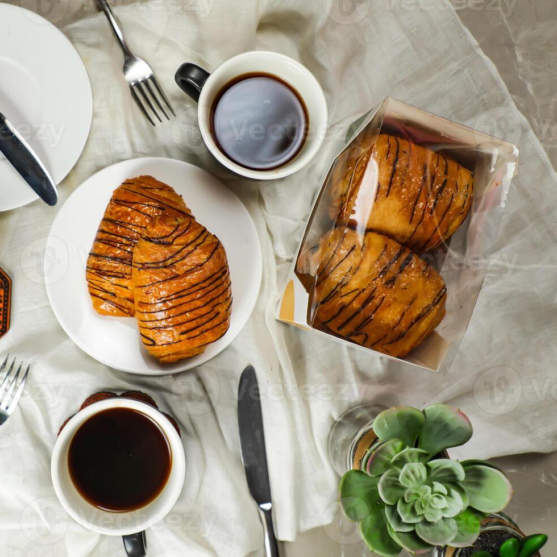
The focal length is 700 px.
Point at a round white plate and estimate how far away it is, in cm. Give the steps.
Position in the image: (79, 242)
Endpoints: (54, 311), (244, 207)
Apparent span = sqrt((244 - 54)^2 + (311 - 207)^2) = 217 px
True span ≈ 17.2 cm
Depth = focal length * true span / apparent span = 700 * 17.2 / 217 = 55.5 cm
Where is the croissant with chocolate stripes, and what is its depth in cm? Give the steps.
Position in the image: (179, 287)
Endpoints: (177, 216), (182, 358)
Apparent span = sqrt((182 - 177)^2 + (358 - 216)^2) = 142 px
True span ≈ 10.2 cm
Depth = focal length * true span / apparent span = 700 * 10.2 / 142 = 50.3 cm
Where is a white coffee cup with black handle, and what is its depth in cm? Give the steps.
Position in the image: (257, 112)
Endpoints: (179, 68), (319, 146)
Apparent span = sqrt((319 - 179)^2 + (146 - 68)^2) = 160 px
True span ≈ 12.7 cm
Depth = focal length * true span / apparent span = 700 * 12.7 / 160 = 55.6 cm
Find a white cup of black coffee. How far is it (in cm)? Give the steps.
Position in the image: (119, 468)
Endpoints: (113, 397), (129, 554)
Apparent span = sqrt((129 - 113)^2 + (554 - 397)^2) = 158 px
True span ≈ 12.0 cm
Depth = focal length * true span / apparent span = 700 * 12.0 / 158 = 53.2 cm
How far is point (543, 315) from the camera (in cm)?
55.3
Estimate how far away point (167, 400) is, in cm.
57.1
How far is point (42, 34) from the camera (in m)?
0.550
